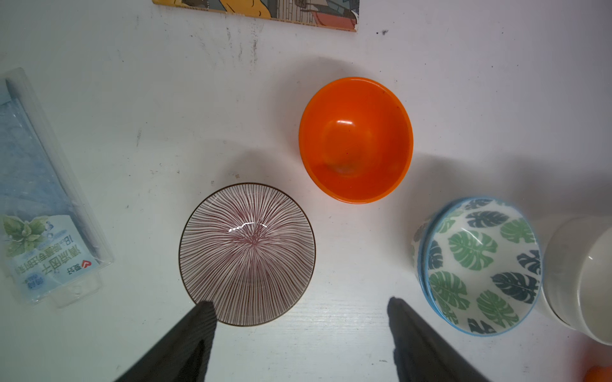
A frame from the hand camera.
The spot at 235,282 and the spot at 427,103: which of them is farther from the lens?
spot at 427,103
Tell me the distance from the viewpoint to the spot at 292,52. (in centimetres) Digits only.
25.1
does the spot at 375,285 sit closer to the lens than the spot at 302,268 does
No
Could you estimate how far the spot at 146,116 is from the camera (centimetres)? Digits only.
22.8
